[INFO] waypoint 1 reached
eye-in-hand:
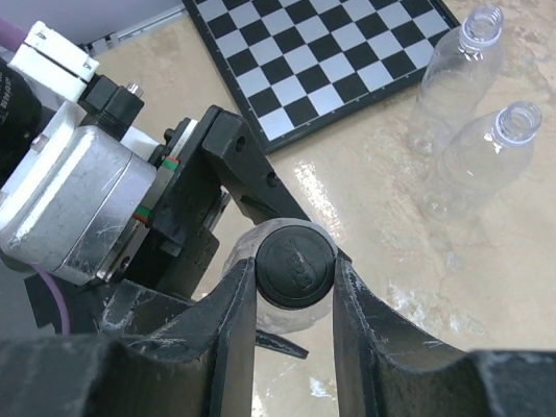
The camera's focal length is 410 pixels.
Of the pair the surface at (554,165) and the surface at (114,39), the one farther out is the surface at (114,39).
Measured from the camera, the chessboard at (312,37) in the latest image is five hundred fifty-eight millimetres away.
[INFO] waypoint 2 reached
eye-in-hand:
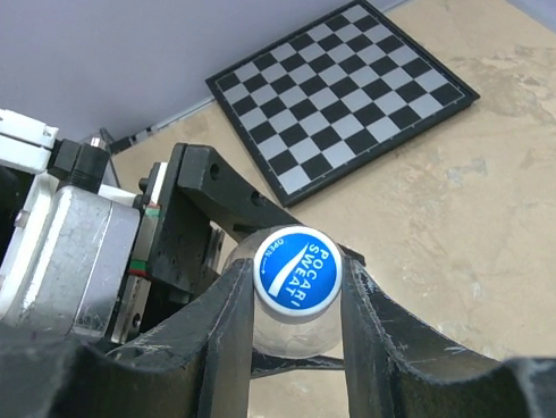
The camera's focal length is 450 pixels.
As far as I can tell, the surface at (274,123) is six hundred seventy-five millimetres from the camera.
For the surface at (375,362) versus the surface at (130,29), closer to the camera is the surface at (375,362).
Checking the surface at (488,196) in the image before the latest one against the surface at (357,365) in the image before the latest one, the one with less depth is the surface at (357,365) in the image before the latest one.
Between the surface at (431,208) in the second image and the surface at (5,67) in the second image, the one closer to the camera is the surface at (431,208) in the second image.
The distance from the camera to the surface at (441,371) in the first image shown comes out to forty millimetres.
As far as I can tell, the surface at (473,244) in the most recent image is five hundred eighteen millimetres from the camera.
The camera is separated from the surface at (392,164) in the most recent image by six hundred five millimetres.
